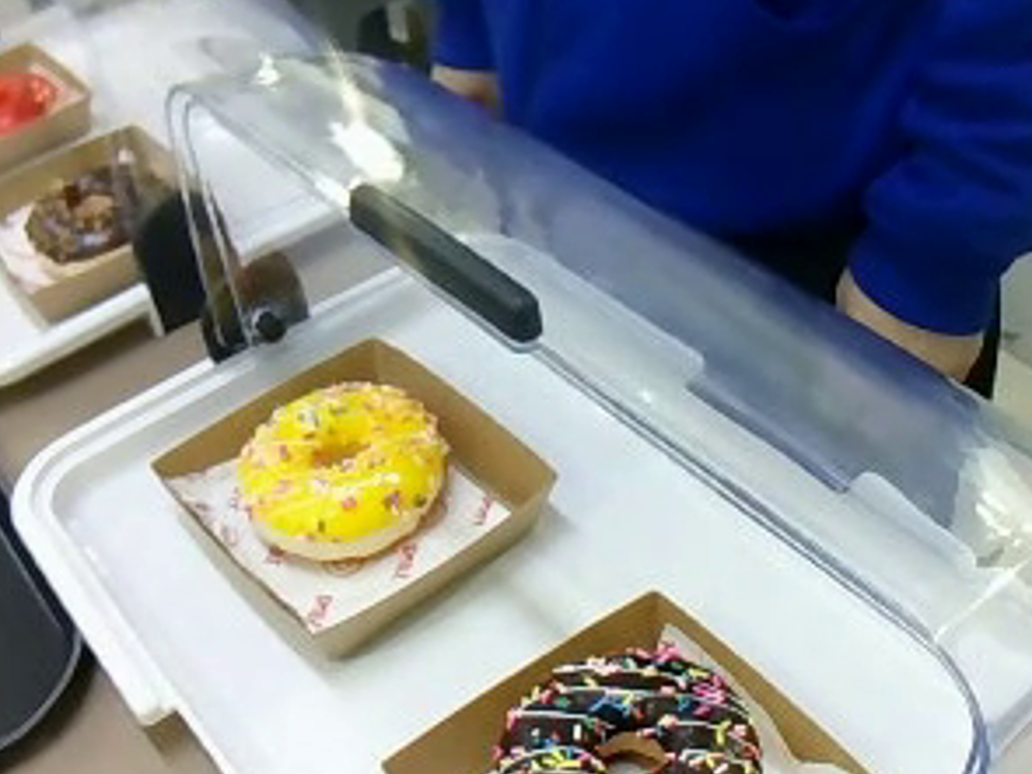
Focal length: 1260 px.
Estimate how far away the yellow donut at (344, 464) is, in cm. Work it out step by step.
Physical span ≈ 9.4 cm
Edge pixels: (239, 472), (442, 472)
Span in pixels = 442 - 239 = 203 px
Distance from the camera = focal length × physical span / span in pixels = 1260 × 9.4 / 203 = 58.3 cm
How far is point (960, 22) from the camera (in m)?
0.500
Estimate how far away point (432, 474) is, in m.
0.551
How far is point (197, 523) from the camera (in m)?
0.550
